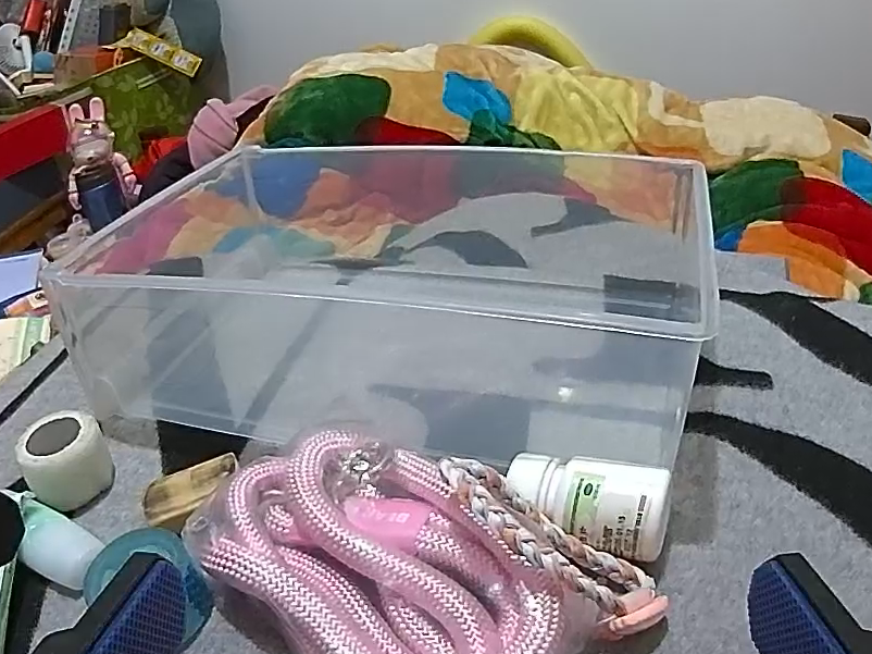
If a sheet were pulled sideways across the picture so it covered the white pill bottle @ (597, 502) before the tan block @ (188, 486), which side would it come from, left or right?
right
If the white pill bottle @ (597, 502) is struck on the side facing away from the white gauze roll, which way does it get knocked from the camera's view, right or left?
left
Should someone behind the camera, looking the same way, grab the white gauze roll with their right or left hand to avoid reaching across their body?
left
